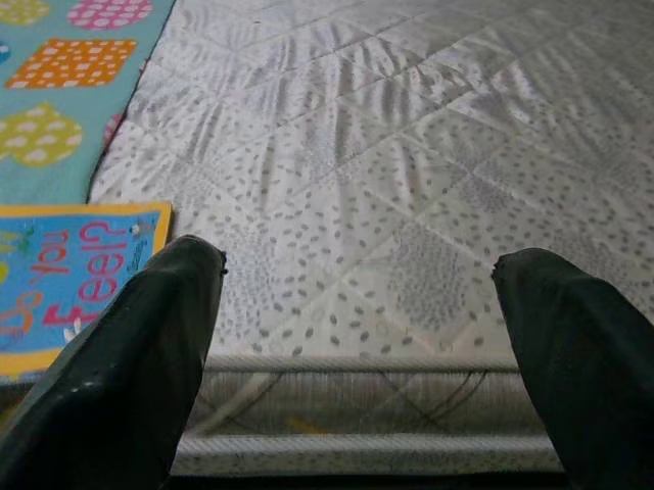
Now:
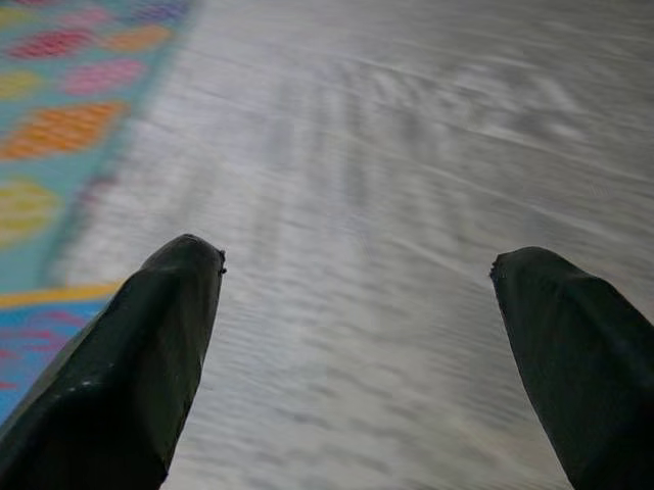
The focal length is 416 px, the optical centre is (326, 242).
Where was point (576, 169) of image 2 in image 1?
[519, 148]
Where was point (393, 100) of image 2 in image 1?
[380, 69]
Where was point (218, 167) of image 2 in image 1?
[223, 115]
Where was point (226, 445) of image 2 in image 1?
[230, 323]
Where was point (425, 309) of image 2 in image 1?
[383, 244]
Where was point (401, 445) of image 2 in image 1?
[353, 331]
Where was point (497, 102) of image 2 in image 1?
[468, 82]
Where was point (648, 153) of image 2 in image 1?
[578, 140]
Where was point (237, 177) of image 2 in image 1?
[240, 125]
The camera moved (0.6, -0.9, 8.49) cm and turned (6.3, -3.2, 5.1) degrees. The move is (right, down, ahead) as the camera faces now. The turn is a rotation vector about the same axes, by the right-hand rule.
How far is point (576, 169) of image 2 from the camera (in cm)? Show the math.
Match in image 1: (519, 148)
Lens distortion: small
With the camera's turn undone = (519, 148) rotated by (-6.3, 3.2, -5.1) degrees = (536, 175)
Disparity in x = 536 - 576 = -40 px
Pixels from centre = 536 - 326 = 210 px
Depth = (focal length * move right - pixels from centre * move ahead) / disparity = (416 * 0.6 - 210 * 8.49) / (-40) = (249.6 - 1782.9) / (-40) = -1533.3 / (-40) = 38.3 cm
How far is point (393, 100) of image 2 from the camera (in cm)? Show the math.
Match in image 1: (380, 69)
Lens distortion: small
With the camera's turn undone = (380, 69) rotated by (-6.3, 3.2, -5.1) degrees = (388, 114)
Disparity in y = 114 - 100 = 14 px
Pixels from centre = 114 - 242 = -128 px
Depth = (focal length * move down - pixels from centre * move ahead) / disparity = (416 * (-0.9) - (-128) * 8.49) / 14 = (-374.4 - (-1086.72)) / 14 = 712.32 / 14 = 50.9 cm
